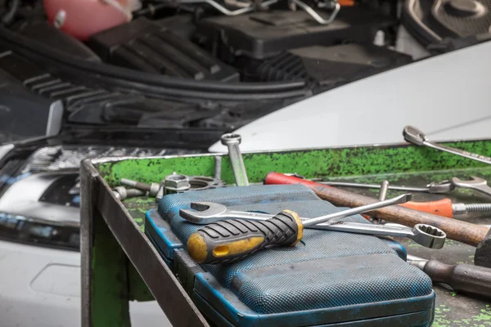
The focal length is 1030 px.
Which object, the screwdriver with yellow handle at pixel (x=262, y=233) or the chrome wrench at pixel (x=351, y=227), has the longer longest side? The chrome wrench
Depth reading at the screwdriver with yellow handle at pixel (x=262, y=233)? 89cm
